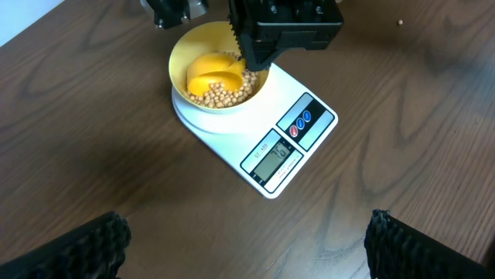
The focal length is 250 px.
From the fingertips, the distance to the scale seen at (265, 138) comes to 24 cm.
Getting the fingertips onto the bowl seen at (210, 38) requires moving 5 cm to the left, 5 cm up and 27 cm forward.
From the end effector fingertips to the bright yellow scoop it is 22 cm.
